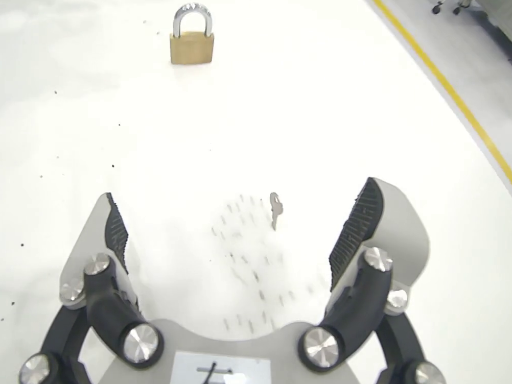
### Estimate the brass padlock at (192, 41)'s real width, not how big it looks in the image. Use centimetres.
4.3 centimetres

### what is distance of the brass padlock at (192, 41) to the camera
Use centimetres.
24.1 centimetres

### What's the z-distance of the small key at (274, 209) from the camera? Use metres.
0.219 metres

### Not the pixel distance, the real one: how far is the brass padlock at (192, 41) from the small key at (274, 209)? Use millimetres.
184 millimetres

